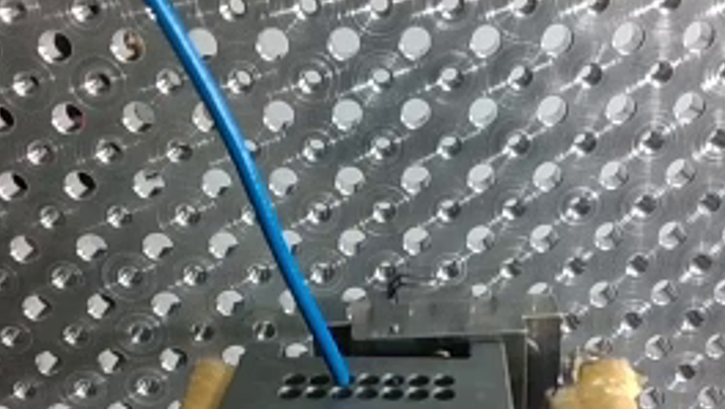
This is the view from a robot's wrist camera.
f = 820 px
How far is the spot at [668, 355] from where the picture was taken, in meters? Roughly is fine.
0.27 m

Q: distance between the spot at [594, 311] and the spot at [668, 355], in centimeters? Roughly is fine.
3 cm

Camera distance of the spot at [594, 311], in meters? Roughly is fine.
0.26 m

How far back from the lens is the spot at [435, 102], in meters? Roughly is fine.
0.24 m

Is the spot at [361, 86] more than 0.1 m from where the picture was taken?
Yep

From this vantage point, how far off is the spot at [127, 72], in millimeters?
241 mm

